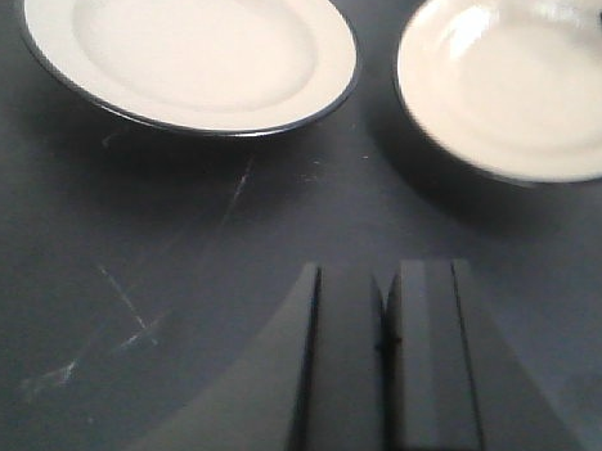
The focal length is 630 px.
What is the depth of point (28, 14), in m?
0.369
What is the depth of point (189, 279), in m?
0.355
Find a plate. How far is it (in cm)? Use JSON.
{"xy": [183, 31], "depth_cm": 44.2}
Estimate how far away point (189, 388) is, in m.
0.314
